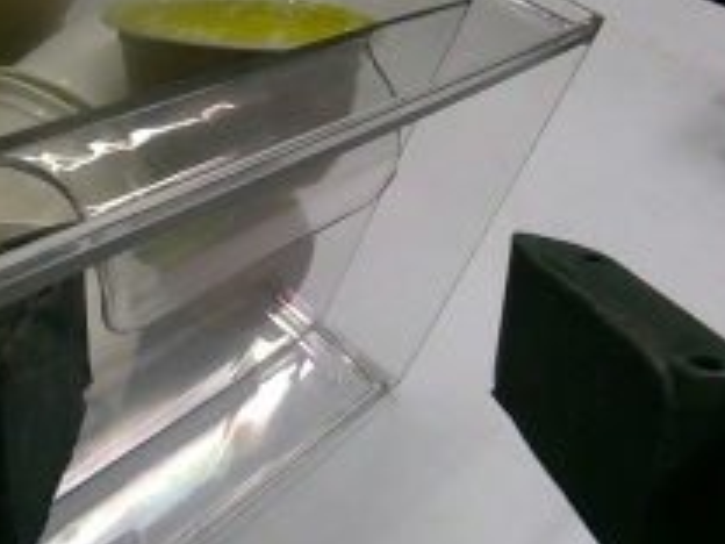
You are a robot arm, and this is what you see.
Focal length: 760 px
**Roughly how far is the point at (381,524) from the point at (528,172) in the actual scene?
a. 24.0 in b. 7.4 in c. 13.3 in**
b

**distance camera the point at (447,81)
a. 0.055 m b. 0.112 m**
b

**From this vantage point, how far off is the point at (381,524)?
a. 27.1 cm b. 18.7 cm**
b

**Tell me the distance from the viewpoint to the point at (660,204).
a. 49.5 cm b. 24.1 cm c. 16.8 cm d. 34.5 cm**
d

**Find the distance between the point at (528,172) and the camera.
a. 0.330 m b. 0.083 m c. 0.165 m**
a

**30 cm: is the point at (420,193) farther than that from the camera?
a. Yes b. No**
b

